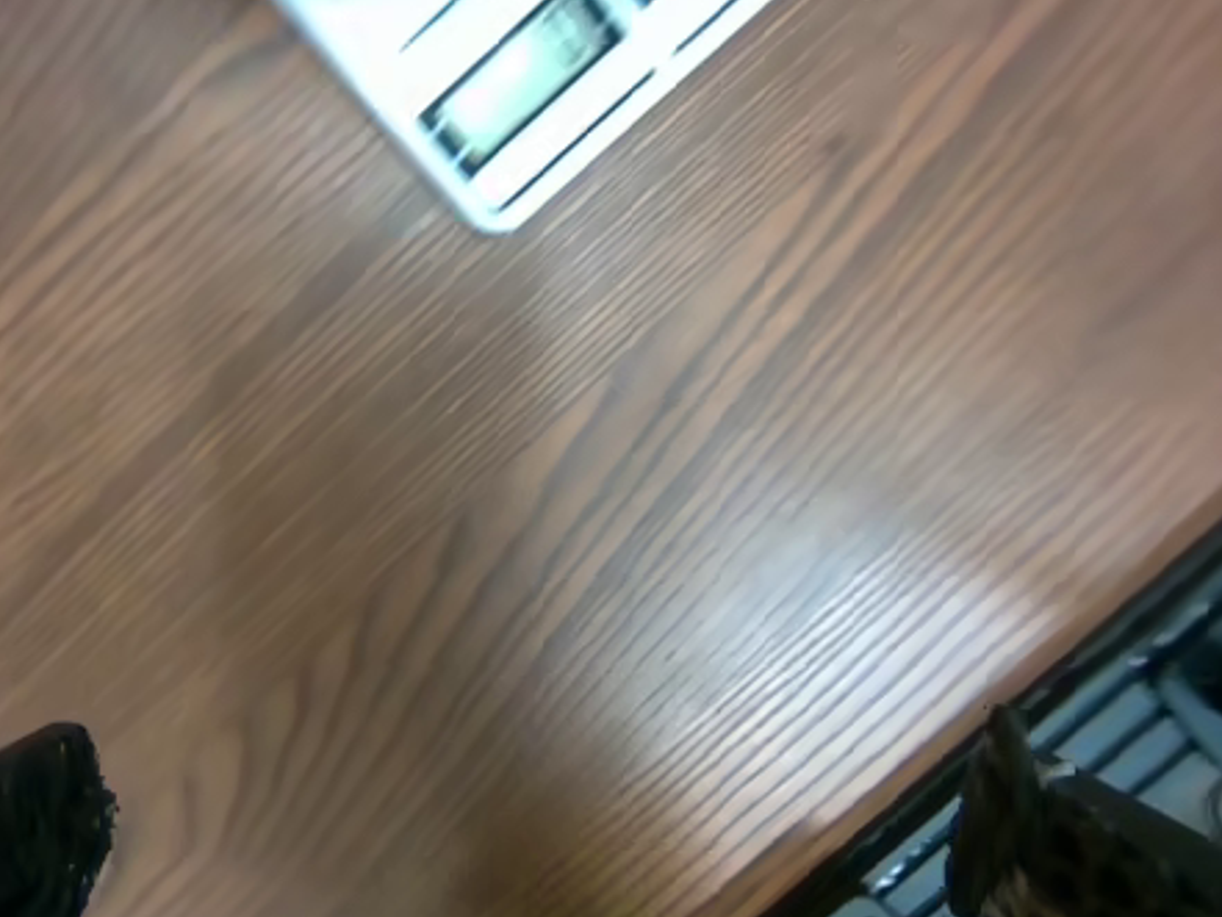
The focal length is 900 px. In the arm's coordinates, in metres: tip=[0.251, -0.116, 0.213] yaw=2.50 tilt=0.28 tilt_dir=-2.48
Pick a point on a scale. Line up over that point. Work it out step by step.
Scale: pixel (508, 56)
Spot straight below the gripper: (495, 436)
Gap right in the image ≈ 0.003 m
Gap up in the image ≈ 0.120 m
Image right, in the arm's axes = (cos(yaw), sin(yaw)) = (cos(2.50), sin(2.50)) = (-0.801, 0.598)
Image up, in the arm's axes = (-sin(yaw), cos(yaw)) = (-0.598, -0.801)
Move = gap right × image right + gap up × image up = 0.003 × (-0.801, 0.598) + 0.120 × (-0.598, -0.801) = (-0.074, -0.094) m
New position = tip + move = (0.251, -0.116) + (-0.074, -0.094) = (0.177, -0.210) m
Distance to move = √((-0.074)² + (-0.094)²) = 0.120 m
Already lined up (within 0.02 m)? 0.120 ≥ 0.02, so no
